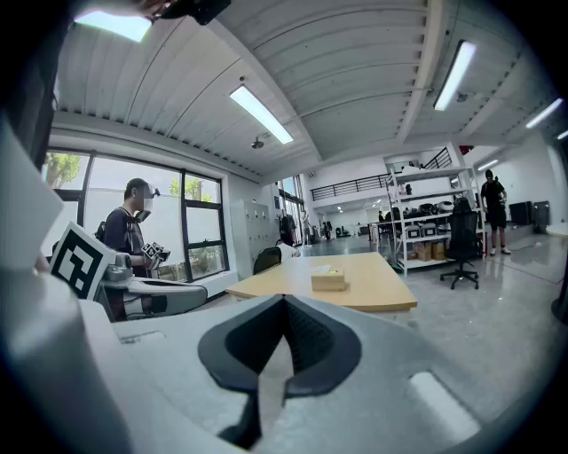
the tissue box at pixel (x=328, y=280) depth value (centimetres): 59
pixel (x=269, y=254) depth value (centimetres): 120
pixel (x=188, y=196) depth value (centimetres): 219
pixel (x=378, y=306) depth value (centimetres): 40
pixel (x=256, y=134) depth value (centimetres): 199
